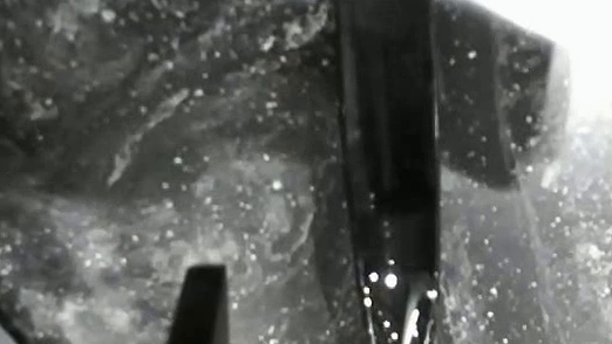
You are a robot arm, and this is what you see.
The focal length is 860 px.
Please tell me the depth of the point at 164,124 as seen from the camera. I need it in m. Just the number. 0.203
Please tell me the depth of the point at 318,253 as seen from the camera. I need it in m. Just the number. 0.217
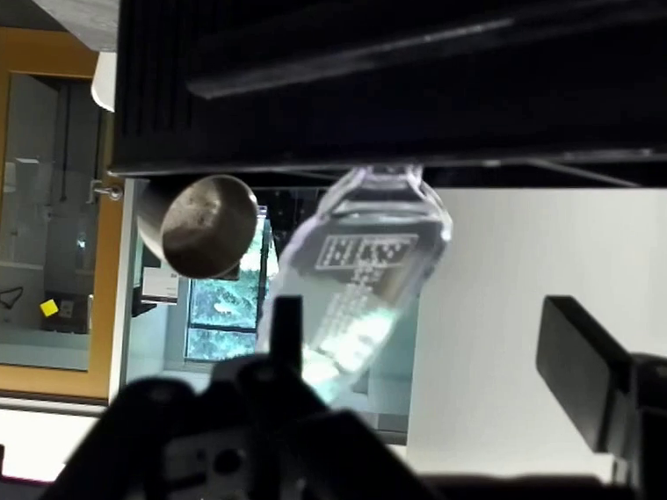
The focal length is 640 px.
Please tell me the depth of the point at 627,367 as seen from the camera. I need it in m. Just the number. 0.129
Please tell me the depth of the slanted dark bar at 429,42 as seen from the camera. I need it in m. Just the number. 0.123
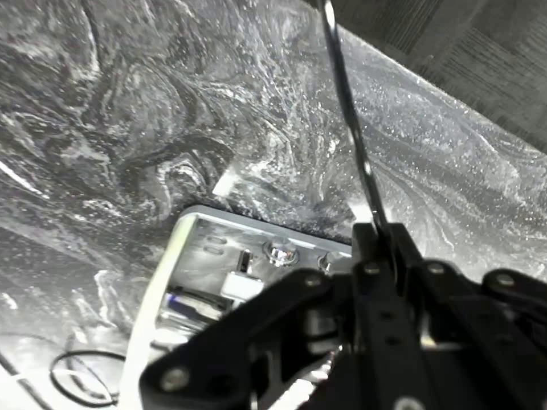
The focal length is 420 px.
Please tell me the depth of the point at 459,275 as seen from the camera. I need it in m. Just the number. 0.122
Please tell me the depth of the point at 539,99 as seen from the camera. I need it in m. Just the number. 1.308
